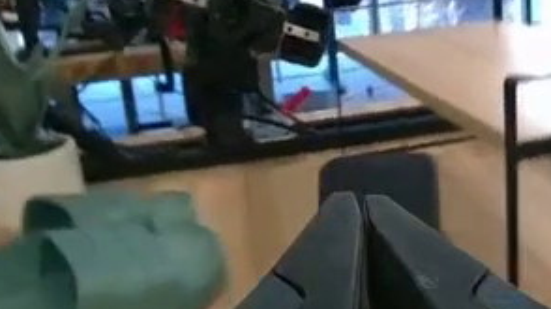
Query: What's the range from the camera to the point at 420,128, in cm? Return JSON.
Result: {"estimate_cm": 80.4}
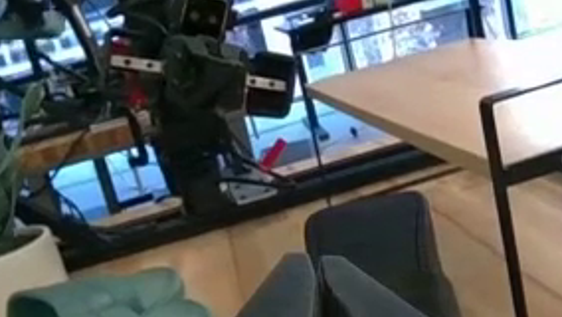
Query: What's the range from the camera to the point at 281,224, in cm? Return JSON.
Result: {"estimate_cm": 73.4}
